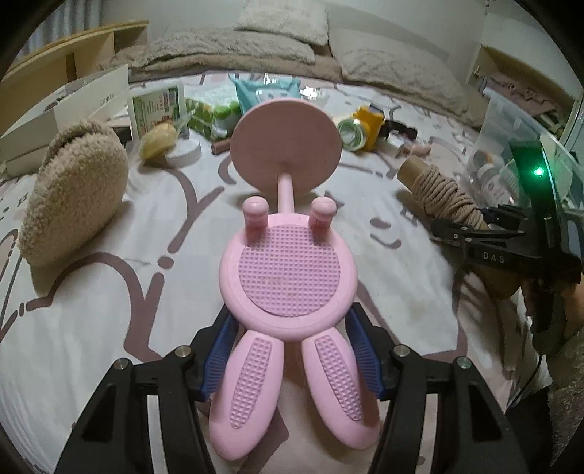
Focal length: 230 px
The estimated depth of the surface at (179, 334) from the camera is 12.9 cm.
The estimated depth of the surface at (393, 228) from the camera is 21.3 cm.
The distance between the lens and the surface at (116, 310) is 12.6 cm.
